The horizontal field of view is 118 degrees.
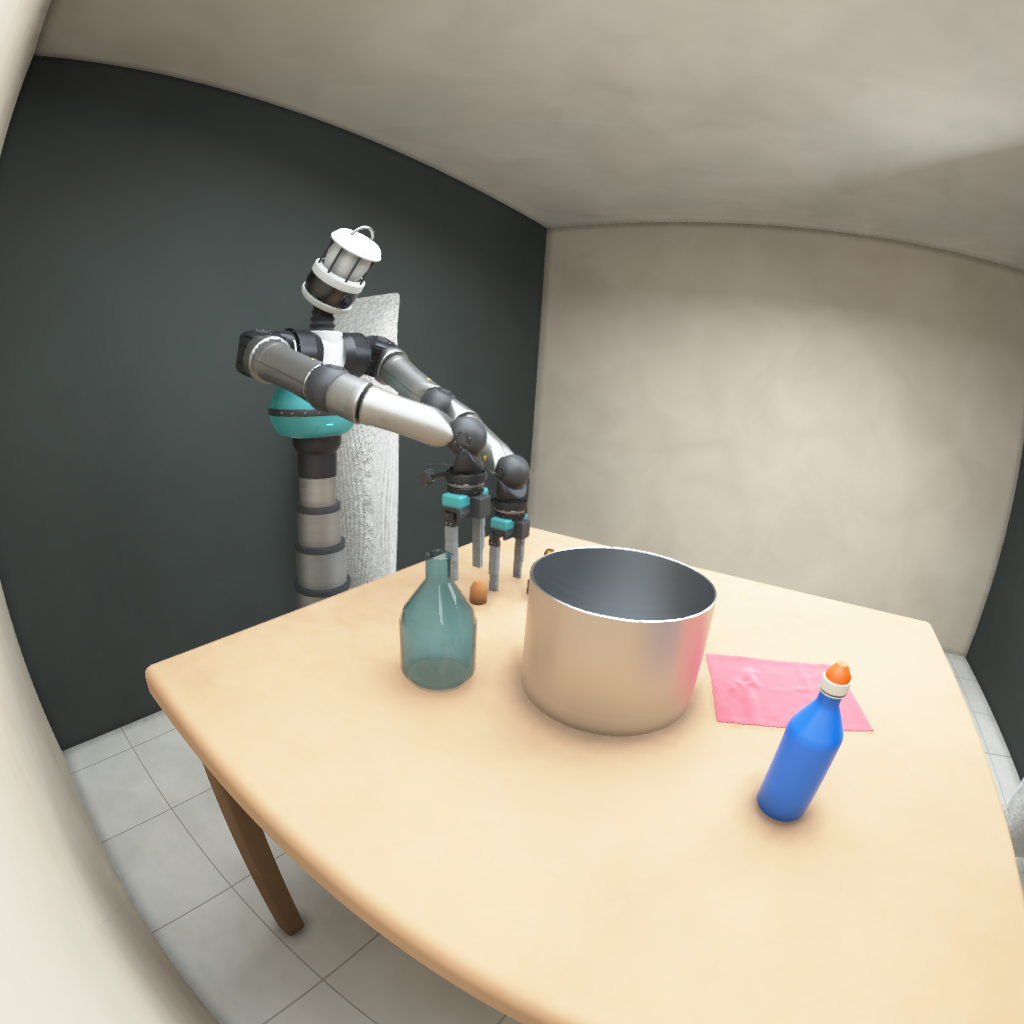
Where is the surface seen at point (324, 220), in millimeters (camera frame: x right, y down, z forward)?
(-760, -1181, 1680)

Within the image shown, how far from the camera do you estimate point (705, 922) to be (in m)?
0.313

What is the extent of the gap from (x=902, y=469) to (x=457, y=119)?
2806 mm

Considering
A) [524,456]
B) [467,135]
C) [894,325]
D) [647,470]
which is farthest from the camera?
[524,456]

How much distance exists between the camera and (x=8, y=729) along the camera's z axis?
38.6 cm

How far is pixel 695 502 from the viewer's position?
9.506 ft

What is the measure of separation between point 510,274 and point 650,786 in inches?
115.00

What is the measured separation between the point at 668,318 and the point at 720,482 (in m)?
1.038

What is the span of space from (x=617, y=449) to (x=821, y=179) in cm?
201.6

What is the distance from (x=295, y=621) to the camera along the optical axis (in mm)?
806

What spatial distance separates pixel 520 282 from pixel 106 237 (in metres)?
2.394

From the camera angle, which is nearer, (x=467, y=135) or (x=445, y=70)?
(x=445, y=70)

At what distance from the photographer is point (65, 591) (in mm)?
1126

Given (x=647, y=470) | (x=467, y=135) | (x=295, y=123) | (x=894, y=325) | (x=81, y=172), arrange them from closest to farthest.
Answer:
(x=81, y=172) < (x=295, y=123) < (x=467, y=135) < (x=894, y=325) < (x=647, y=470)

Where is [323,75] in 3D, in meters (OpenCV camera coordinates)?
(-0.647, -1.499, 1.156)

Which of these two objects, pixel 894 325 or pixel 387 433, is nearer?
pixel 387 433

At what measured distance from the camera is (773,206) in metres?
2.009

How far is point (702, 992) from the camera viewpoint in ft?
0.796

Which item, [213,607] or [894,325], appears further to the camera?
[894,325]

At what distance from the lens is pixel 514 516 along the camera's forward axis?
3.207 feet

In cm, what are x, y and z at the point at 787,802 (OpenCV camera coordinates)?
(29.5, 31.1, 41.2)

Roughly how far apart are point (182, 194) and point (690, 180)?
7.165 feet

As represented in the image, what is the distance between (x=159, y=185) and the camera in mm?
1084
